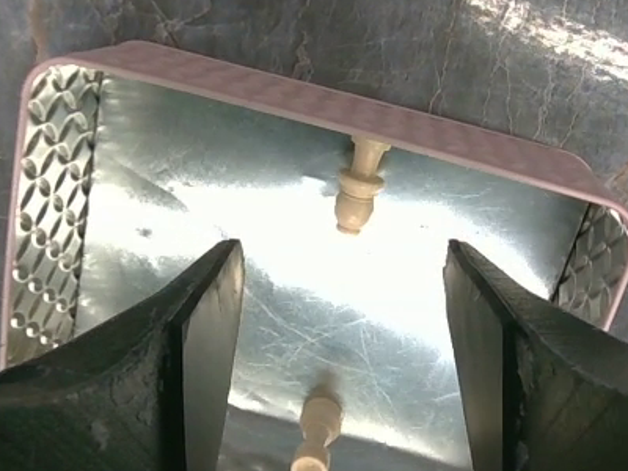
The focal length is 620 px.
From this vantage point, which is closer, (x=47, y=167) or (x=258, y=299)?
(x=47, y=167)

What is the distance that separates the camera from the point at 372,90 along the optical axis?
19.9cm

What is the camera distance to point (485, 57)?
0.189 metres

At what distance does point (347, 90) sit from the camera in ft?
0.658

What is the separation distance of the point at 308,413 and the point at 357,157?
0.106m

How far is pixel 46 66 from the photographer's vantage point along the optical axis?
0.162 meters

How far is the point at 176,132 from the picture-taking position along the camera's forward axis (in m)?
0.212

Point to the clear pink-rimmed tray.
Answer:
(322,102)

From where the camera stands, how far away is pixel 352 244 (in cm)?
21.7

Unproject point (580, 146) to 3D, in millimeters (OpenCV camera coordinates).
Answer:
(88, -29, 195)

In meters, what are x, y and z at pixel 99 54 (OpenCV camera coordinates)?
(-0.059, -0.051, 0.170)

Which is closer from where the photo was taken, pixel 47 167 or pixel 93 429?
pixel 93 429

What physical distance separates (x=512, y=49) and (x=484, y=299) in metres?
0.113

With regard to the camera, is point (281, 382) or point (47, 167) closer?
point (47, 167)

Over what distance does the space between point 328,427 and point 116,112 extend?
13.8 centimetres

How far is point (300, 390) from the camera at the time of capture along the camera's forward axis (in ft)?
0.803

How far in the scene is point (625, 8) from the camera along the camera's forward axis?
17.7 cm

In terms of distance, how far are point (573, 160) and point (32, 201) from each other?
168mm
